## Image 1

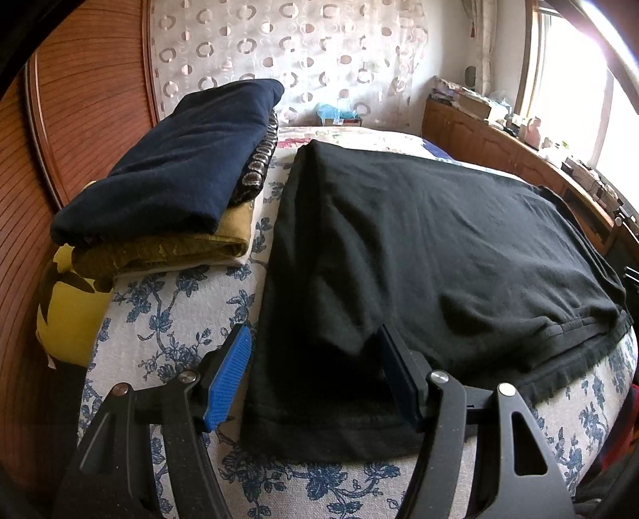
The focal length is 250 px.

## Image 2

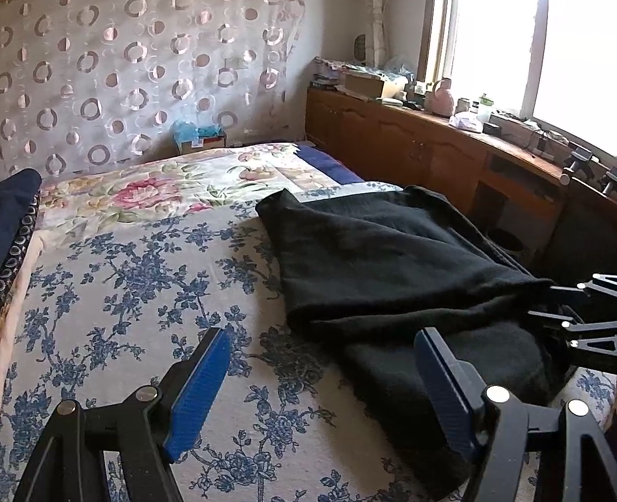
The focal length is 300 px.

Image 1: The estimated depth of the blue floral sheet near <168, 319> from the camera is 126 millimetres.
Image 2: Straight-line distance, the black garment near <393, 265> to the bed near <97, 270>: 291 millimetres.
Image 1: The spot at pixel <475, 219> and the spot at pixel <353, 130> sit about 1239 millimetres from each other.
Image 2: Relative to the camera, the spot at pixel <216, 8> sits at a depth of 1379 millimetres.
